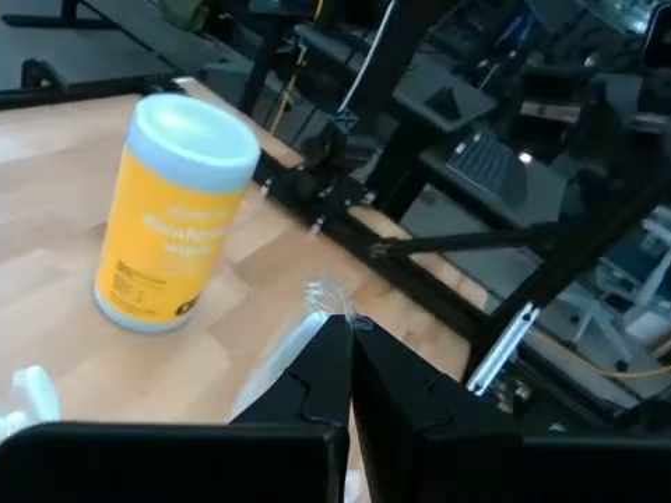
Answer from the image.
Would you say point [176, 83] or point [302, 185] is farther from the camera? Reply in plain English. Of point [176, 83] and point [302, 185], the more distant from the viewpoint is point [176, 83].
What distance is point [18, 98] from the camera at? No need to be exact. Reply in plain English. Looking through the camera, point [18, 98] is about 24 inches away.
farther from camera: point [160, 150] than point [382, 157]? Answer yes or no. no
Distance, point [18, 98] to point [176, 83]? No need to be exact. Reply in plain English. In the real scene, point [18, 98] and point [176, 83] are separated by 12 inches, point to point.
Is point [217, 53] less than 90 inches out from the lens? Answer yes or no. no
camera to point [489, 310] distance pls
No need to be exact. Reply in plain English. The distance between the camera and point [489, 310] comes out to 31 inches.
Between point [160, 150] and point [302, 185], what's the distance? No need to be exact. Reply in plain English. The 3D distance between point [160, 150] and point [302, 185] comes to 16 inches.
